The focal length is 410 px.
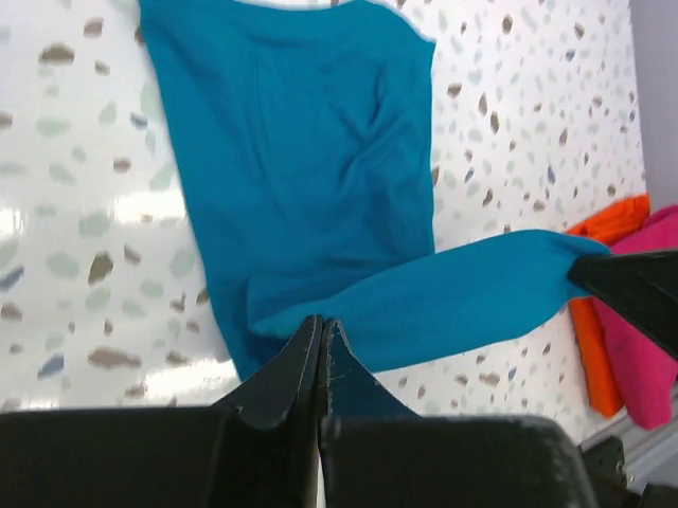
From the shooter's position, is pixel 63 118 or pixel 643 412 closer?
pixel 63 118

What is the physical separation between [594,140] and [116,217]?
54.3 centimetres

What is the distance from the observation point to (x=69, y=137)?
25.5 cm

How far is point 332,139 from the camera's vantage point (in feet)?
1.116

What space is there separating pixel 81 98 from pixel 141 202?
0.238 feet

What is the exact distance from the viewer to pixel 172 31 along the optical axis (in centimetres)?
28.4

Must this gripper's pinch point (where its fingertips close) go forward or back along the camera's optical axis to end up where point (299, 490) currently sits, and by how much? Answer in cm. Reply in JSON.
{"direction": "back", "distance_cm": 8.2}

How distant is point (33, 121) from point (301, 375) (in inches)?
10.24

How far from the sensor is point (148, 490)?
0.030 meters

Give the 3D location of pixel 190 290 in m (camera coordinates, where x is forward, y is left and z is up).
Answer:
(0.288, 0.109, -0.023)

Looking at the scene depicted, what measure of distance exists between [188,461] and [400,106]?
0.380 metres

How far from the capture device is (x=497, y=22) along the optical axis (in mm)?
436

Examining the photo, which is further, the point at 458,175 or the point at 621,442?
the point at 621,442

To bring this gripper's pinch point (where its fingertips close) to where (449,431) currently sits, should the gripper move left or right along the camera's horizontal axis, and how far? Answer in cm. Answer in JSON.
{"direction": "right", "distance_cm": 1.6}

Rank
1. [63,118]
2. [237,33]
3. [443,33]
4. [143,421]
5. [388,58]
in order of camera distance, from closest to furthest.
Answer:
[143,421] → [63,118] → [237,33] → [388,58] → [443,33]

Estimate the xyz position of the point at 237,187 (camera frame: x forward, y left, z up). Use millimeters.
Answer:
(303, 79, 51)

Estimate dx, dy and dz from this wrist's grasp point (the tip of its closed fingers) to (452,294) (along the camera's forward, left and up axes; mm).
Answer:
(74, -66, 4)

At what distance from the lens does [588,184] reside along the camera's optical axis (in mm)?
511

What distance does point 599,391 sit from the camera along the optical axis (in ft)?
1.594

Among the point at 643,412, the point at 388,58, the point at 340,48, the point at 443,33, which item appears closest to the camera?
the point at 340,48

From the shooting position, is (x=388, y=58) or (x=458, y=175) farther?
(x=458, y=175)

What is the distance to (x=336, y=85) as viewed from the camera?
0.343 metres

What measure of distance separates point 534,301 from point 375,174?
0.175 m

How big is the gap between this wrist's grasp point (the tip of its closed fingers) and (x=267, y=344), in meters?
0.166

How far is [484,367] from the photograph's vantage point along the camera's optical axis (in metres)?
0.423

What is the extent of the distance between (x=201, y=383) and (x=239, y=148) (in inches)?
6.78

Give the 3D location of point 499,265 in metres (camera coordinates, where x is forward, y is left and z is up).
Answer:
(0.233, -0.087, -0.004)
